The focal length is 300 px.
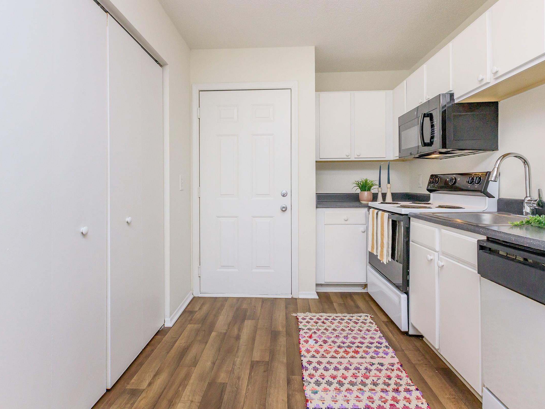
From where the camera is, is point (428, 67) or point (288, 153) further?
point (288, 153)

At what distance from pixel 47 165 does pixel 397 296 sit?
221 centimetres

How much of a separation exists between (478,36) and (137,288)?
254 cm

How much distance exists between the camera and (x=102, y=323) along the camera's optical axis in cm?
152

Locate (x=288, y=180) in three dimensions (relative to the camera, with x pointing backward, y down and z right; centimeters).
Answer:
(-290, -23, 16)

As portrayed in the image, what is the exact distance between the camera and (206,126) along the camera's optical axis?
2921mm

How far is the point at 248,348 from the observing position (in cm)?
197

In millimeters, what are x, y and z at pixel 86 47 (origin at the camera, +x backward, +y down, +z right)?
(-1392, -720, -852)

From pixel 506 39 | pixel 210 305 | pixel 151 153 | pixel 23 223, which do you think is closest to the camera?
pixel 23 223

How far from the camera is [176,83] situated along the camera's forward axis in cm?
251

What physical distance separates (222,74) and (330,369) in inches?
103

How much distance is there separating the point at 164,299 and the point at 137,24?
6.17 feet

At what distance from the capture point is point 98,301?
148cm

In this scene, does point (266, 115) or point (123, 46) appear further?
point (266, 115)

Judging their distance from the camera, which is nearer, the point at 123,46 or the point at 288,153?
the point at 123,46

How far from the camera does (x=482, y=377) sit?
1335 mm

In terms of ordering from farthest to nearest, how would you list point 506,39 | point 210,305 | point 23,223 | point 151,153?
1. point 210,305
2. point 151,153
3. point 506,39
4. point 23,223

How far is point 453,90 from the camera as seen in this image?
80.3 inches

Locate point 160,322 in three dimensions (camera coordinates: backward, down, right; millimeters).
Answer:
(-2259, 884, -834)

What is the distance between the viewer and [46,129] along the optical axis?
45.3 inches

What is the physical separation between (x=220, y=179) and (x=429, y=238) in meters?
1.89

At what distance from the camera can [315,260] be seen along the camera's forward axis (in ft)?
9.74

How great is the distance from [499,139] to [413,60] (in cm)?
161
